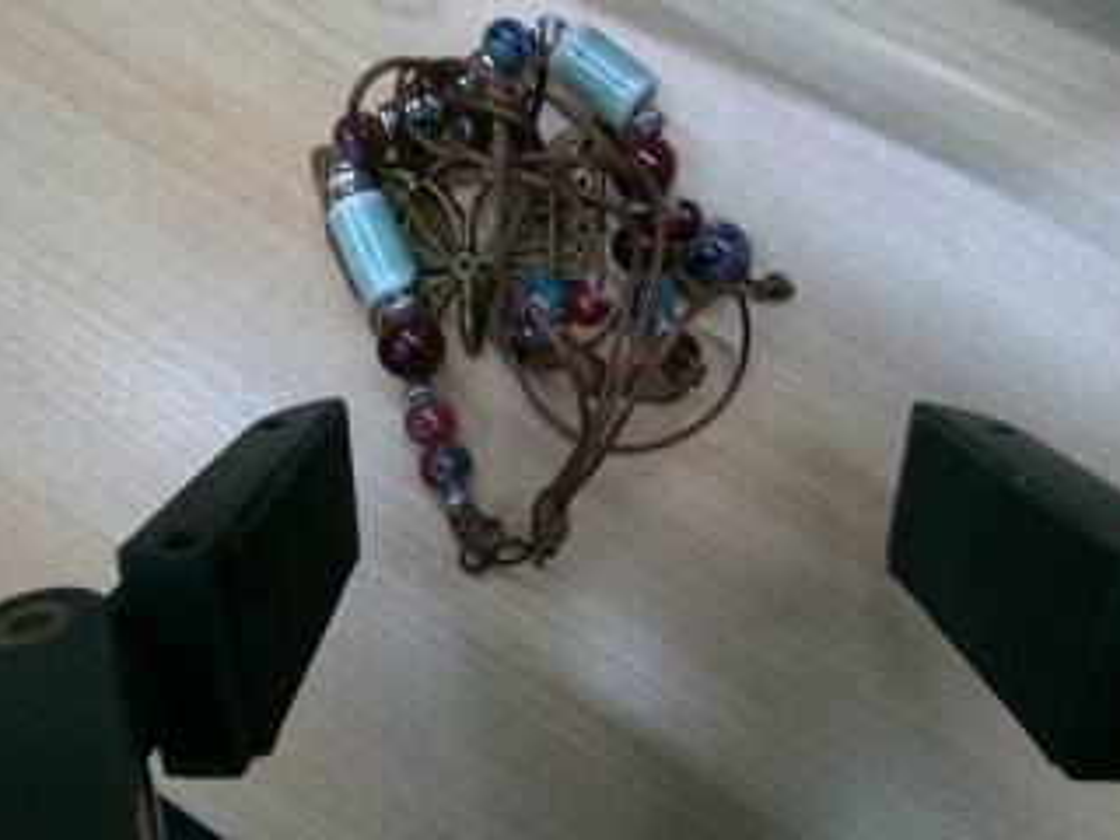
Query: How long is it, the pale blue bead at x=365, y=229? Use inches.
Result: Around 0.6 inches.
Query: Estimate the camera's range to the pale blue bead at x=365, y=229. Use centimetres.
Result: Around 10.9 centimetres.
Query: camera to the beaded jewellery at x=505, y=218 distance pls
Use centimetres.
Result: Around 11.3 centimetres.
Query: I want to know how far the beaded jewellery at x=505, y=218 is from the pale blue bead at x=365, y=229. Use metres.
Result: Around 0.020 metres.
